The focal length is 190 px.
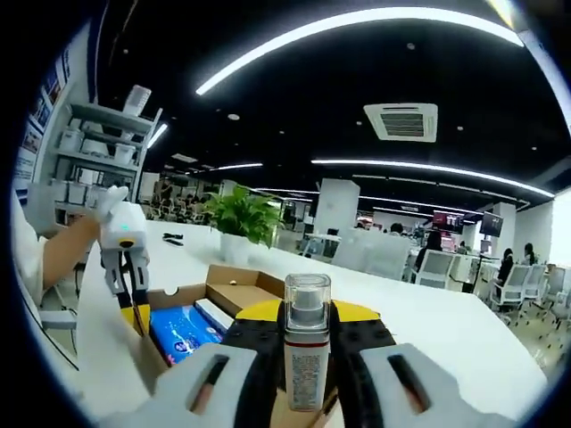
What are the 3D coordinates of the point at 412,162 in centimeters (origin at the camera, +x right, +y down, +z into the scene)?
(218.0, -108.1, 309.8)

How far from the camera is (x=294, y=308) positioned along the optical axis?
0.099m

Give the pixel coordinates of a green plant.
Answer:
(241, 218)

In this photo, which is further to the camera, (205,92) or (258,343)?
(205,92)

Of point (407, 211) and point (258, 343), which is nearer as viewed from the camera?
point (258, 343)

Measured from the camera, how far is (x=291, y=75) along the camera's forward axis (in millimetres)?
1839

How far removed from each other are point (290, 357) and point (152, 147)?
5.834 metres

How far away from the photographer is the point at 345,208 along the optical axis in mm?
4629

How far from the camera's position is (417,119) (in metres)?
1.807

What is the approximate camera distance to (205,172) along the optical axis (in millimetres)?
4867

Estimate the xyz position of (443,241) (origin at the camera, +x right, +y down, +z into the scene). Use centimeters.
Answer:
(234.6, 38.0, 242.3)

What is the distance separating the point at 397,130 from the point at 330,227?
297.8 cm

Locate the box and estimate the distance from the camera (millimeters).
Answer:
(234, 294), 315 millimeters

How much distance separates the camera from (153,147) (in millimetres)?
3741

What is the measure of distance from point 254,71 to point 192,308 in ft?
8.545

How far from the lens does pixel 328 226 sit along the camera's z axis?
4.734 metres

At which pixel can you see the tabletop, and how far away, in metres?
(428, 330), 0.365 metres

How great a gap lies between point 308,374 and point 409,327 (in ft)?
1.550

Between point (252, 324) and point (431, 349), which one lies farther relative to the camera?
point (431, 349)

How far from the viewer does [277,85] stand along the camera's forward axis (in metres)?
2.056
